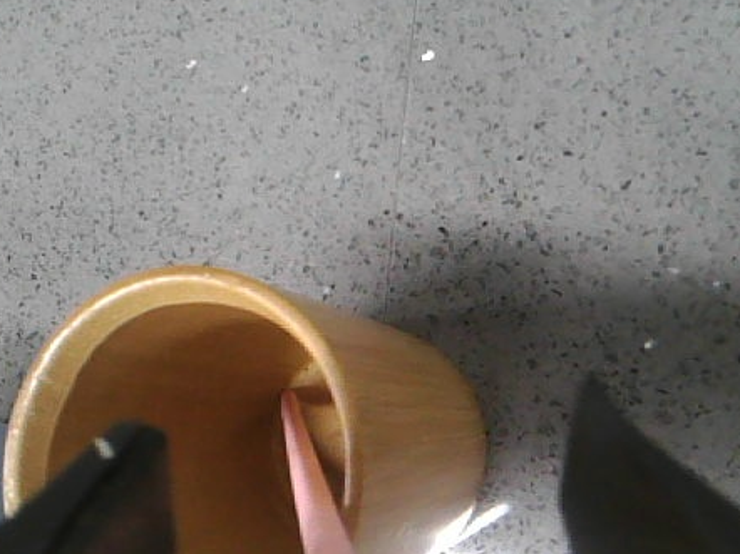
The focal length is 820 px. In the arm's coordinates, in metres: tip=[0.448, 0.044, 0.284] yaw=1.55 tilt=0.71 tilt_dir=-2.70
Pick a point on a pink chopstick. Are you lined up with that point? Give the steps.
Pink chopstick: at (320, 528)
Where the gripper would land, going straight down: (549, 467)
Gap right in the image ≈ -0.016 m
Gap up in the image ≈ -0.008 m
Image right, in the arm's axes = (cos(yaw), sin(yaw)) = (cos(1.55), sin(1.55)) = (0.021, 1.000)
Image up, in the arm's axes = (-sin(yaw), cos(yaw)) = (-1.000, 0.021)
Move = gap right × image right + gap up × image up = -0.016 × (0.021, 1.000) + (-0.008) × (-1.000, 0.021) = (0.008, -0.016) m
New position = tip + move = (0.448, 0.044) + (0.008, -0.016) = (0.456, 0.028) m
Length of the move = √(0.008² + (-0.016)²) = 0.018 m
Lined up (within 0.02 m)? 0.018 < 0.02, so yes
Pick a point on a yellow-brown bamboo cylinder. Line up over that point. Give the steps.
Yellow-brown bamboo cylinder: at (392, 417)
Where the gripper would land, going straight down: (549, 467)
Gap right in the image ≈ -0.014 m
Gap up in the image ≈ 0.011 m
Image right, in the arm's axes = (cos(yaw), sin(yaw)) = (cos(1.55), sin(1.55)) = (0.021, 1.000)
Image up, in the arm's axes = (-sin(yaw), cos(yaw)) = (-1.000, 0.021)
Move = gap right × image right + gap up × image up = -0.014 × (0.021, 1.000) + 0.011 × (-1.000, 0.021) = (-0.011, -0.014) m
New position = tip + move = (0.448, 0.044) + (-0.011, -0.014) = (0.437, 0.030) m
Length of the move = √((-0.011)² + (-0.014)²) = 0.018 m
Lined up already (within 0.02 m)? 0.018 < 0.02, so yes
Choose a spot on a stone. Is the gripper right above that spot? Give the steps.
Stone: at (411, 117)
Where the gripper would land, going straight down: (549, 467)
Gap right in the image ≈ -0.039 m
Gap up in the image ≈ 0.125 m
Image right, in the arm's axes = (cos(yaw), sin(yaw)) = (cos(1.55), sin(1.55)) = (0.021, 1.000)
Image up, in the arm's axes = (-sin(yaw), cos(yaw)) = (-1.000, 0.021)
Move = gap right × image right + gap up × image up = -0.039 × (0.021, 1.000) + 0.125 × (-1.000, 0.021) = (-0.126, -0.036) m
New position = tip + move = (0.448, 0.044) + (-0.126, -0.036) = (0.322, 0.008) m
Length of the move = √((-0.126)² + (-0.036)²) = 0.131 m
Lined up (within 0.02 m)? 0.131 ≥ 0.02, so no
